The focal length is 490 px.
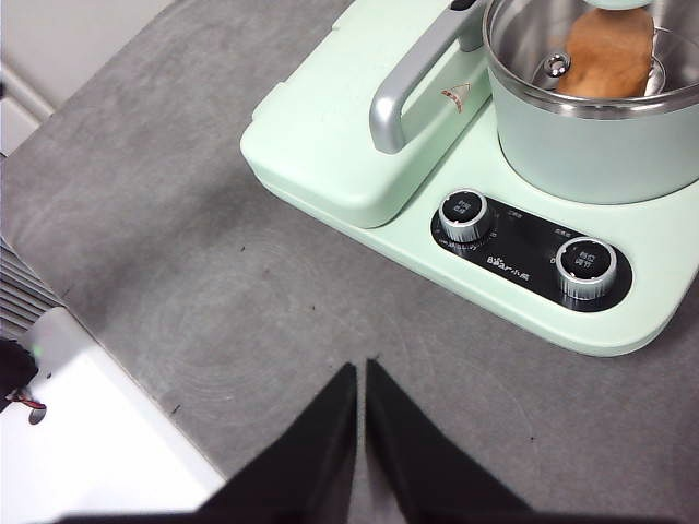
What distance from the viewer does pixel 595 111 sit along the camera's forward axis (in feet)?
0.857

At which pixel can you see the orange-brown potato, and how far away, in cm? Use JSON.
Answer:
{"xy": [607, 52], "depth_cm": 28.0}

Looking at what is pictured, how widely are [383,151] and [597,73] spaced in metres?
0.147

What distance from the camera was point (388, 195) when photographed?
0.360 metres

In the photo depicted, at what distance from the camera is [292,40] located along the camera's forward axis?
2.111 ft

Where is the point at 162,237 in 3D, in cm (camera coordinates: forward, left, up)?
(53.8, 21.3, 2.5)

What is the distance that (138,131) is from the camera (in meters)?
0.657

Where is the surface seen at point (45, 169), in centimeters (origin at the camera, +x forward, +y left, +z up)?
(68.7, 43.5, 12.6)

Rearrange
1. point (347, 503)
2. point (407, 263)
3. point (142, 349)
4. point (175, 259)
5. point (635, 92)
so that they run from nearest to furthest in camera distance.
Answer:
point (347, 503) → point (635, 92) → point (407, 263) → point (142, 349) → point (175, 259)

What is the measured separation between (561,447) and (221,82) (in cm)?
57.9

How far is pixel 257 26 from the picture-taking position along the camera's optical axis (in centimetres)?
69.0

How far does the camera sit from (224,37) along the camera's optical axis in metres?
0.706

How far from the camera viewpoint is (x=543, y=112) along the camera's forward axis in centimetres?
28.3

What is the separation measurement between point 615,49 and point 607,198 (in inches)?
3.50

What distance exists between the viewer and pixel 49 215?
24.76 inches

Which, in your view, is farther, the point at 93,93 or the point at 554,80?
the point at 93,93

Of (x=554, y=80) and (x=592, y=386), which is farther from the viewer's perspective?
(x=592, y=386)

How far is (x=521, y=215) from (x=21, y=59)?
57.65 inches
